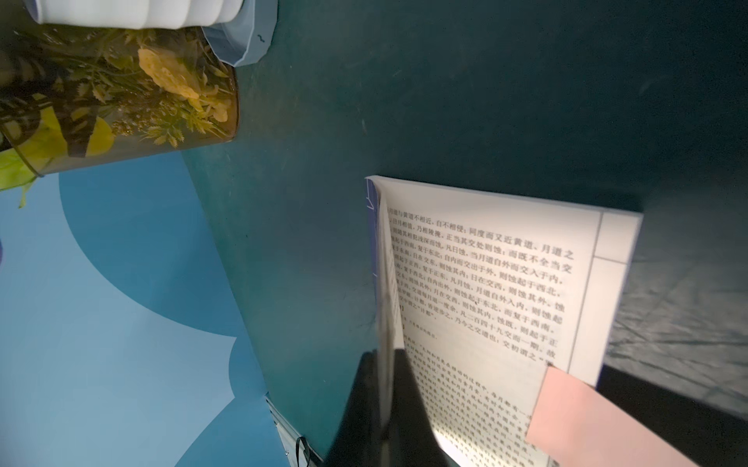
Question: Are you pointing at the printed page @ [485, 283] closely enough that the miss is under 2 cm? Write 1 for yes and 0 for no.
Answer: 0

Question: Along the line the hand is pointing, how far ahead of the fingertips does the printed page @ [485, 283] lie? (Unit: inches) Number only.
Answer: 1.7

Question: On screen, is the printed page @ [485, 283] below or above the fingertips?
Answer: above

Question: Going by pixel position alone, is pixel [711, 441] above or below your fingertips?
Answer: below

